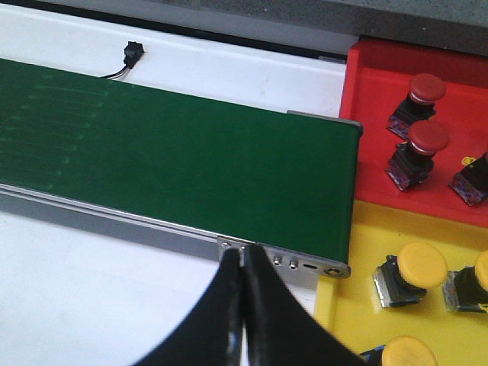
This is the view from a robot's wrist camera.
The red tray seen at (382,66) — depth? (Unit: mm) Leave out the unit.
515
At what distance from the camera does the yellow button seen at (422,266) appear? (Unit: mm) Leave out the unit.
294
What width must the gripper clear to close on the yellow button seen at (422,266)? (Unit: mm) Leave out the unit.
36
